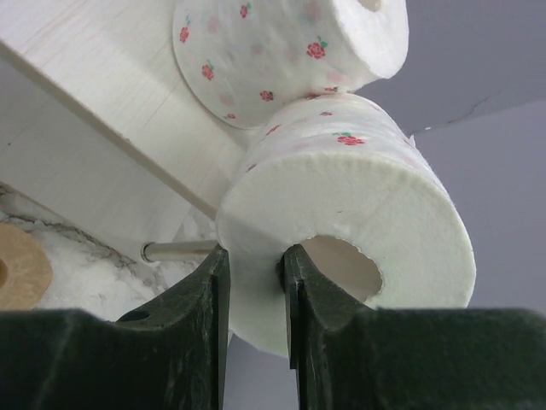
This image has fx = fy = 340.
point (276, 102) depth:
0.210 m
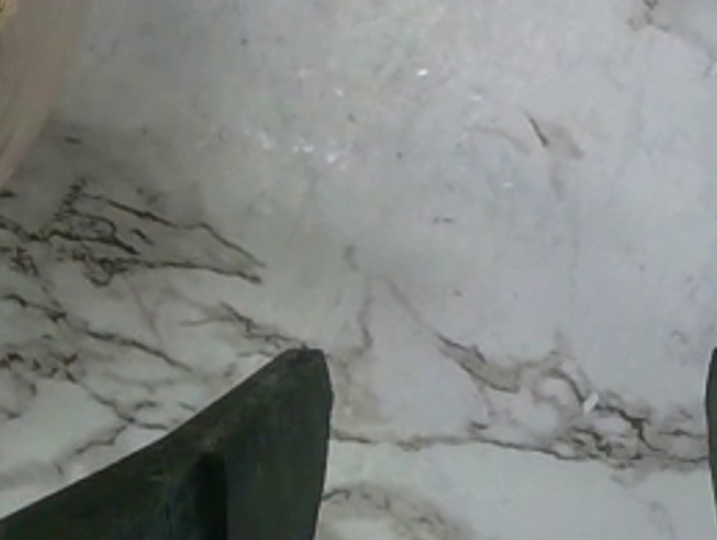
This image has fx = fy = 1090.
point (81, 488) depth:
0.103 m
